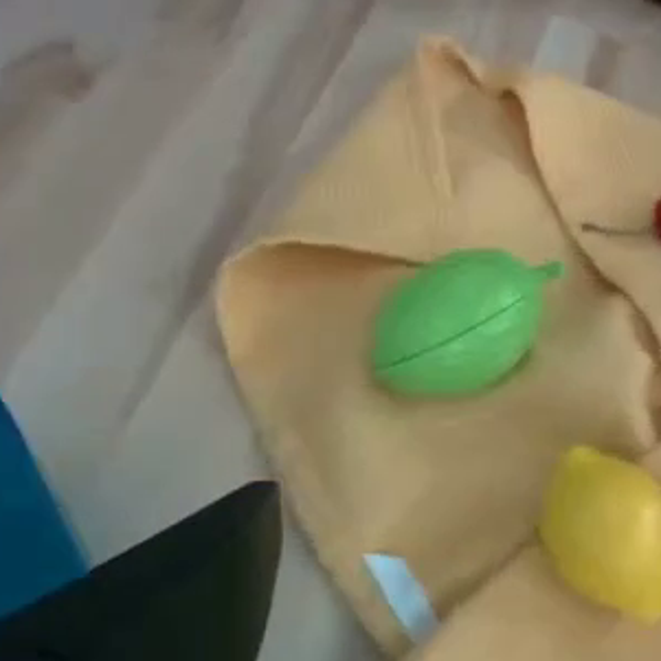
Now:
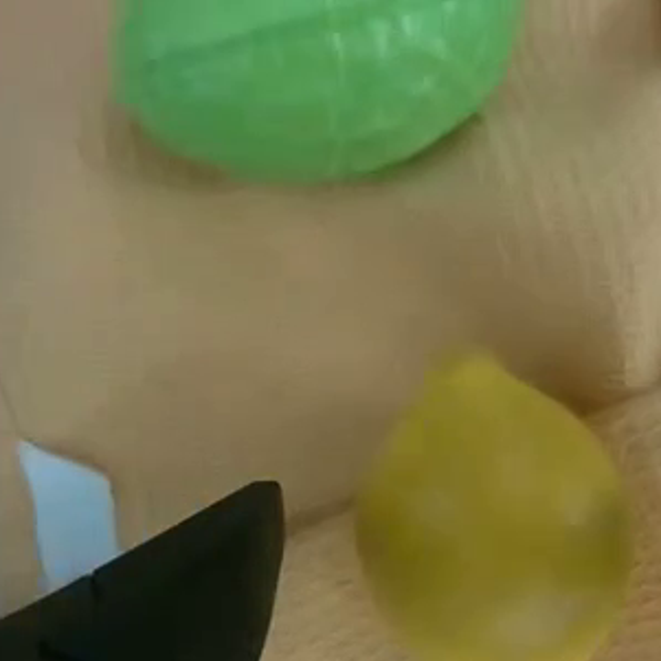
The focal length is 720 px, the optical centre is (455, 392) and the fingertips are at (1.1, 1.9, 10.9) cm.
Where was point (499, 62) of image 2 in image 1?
[538, 320]
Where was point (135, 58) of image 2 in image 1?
[396, 356]
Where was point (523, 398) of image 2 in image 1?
[606, 460]
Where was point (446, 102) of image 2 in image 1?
[522, 343]
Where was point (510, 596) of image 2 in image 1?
[630, 550]
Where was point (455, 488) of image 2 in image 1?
[591, 504]
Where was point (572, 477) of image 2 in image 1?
[643, 492]
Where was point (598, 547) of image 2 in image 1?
out of view
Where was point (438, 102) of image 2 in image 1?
[519, 344]
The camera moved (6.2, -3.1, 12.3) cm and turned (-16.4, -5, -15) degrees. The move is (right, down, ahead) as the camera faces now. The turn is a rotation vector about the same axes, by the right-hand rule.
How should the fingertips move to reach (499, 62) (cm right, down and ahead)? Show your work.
In image 1: (538, 320)
Lens distortion: small
Corrected for the turn = (538, 320) rotated by (16.4, 5, 15) degrees = (656, 135)
Shift in x = 656 - 499 = 157 px
Pixels from centre = 656 - 455 = 201 px
Depth = (focal length * move right - pixels from centre * move ahead) / shift = (720 * 6.2 - 201 * 12.3) / 157 = (4464 - 2472.3) / 157 = 1991.7 / 157 = 12.7 cm
Right of the camera = (x - centre x) * depth / focal length = (499 - 455) * 12.7 / 720 = 0.8 cm
Down from the camera = (y - centre y) * depth / focal length = (62 - 392) * 12.7 / 720 = -5.8 cm
Offset = (right, down, depth) - fingertips = (0.8, -5.8, 12.7) - (1.1, 1.9, 10.9) = (-0.3, -7.7, 1.8) cm
Between the fingers? no
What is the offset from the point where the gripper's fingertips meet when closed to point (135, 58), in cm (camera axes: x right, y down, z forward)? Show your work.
In image 1: (396, 356)
Lens distortion: small
Corrected for the turn = (396, 356) rotated by (16.4, 5, 15) degrees = (497, 136)
Shift in x = 497 - 135 = 362 px
Pixels from centre = 497 - 455 = 42 px
Depth = (focal length * move right - pixels from centre * move ahead) / shift = (720 * 6.2 - 42 * 12.3) / 362 = (4464 - 516.6) / 362 = 3947.4 / 362 = 10.9 cm
Right of the camera = (x - centre x) * depth / focal length = (135 - 455) * 10.9 / 720 = -4.8 cm
Down from the camera = (y - centre y) * depth / focal length = (58 - 392) * 10.9 / 720 = -5.1 cm
Offset = (right, down, depth) - fingertips = (-4.8, -5.1, 10.9) - (1.1, 1.9, 10.9) = (-5.9, -7.0, 0.0) cm
Between the fingers? no
